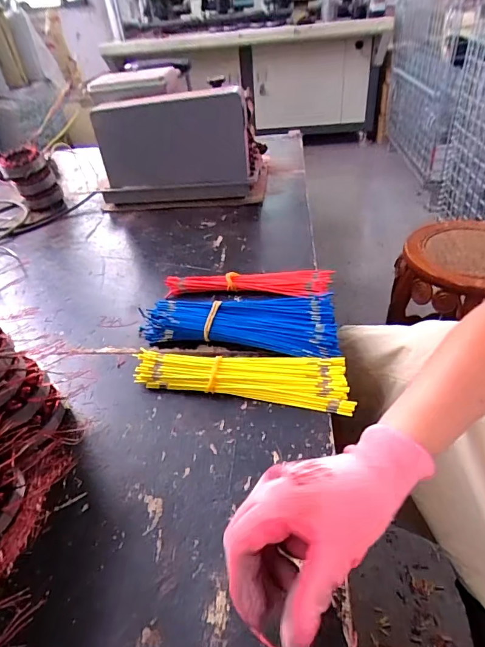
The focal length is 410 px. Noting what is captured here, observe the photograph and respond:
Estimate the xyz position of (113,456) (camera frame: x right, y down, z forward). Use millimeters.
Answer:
(-131, 135, 414)

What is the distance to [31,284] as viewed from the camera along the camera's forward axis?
2.226ft

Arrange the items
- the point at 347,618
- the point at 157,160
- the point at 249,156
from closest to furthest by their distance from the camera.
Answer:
the point at 347,618
the point at 249,156
the point at 157,160

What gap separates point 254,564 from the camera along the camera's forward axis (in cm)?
24.5

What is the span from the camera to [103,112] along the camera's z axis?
0.793 metres

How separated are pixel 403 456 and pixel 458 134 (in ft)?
4.837

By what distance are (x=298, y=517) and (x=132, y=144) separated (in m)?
0.904

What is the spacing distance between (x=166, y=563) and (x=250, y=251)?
0.494 m

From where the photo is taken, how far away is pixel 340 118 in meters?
2.484

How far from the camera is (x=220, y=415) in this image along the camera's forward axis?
437 millimetres

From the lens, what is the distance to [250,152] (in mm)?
859

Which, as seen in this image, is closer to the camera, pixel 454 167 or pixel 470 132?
pixel 470 132

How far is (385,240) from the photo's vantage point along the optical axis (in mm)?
1726

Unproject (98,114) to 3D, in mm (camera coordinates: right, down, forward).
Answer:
(-282, -411, 803)

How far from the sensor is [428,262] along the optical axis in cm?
94.2

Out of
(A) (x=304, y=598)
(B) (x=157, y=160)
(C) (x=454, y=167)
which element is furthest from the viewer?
(C) (x=454, y=167)

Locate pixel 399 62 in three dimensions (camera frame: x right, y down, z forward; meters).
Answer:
(0.805, -1.340, 2.103)

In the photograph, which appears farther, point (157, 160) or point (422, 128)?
point (422, 128)

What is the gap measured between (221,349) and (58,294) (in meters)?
0.315

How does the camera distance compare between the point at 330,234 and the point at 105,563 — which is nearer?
the point at 105,563

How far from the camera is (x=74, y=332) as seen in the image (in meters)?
0.561

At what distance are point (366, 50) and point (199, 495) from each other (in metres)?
2.526

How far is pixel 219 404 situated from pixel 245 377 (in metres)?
0.041
